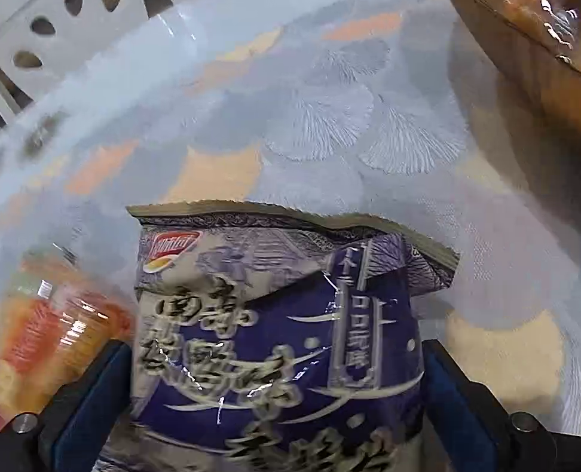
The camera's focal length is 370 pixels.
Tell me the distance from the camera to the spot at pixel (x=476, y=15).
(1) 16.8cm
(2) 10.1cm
(2)
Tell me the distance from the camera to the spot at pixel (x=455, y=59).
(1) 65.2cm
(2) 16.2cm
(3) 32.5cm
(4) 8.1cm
(2)
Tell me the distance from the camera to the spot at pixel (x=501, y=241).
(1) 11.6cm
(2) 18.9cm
(1)
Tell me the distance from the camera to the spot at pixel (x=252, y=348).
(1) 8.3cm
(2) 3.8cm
(1)
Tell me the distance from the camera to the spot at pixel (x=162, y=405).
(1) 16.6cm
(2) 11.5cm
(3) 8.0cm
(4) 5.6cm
(3)
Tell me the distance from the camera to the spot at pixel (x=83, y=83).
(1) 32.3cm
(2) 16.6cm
(1)
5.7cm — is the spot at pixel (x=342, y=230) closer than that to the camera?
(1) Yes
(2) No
(2)
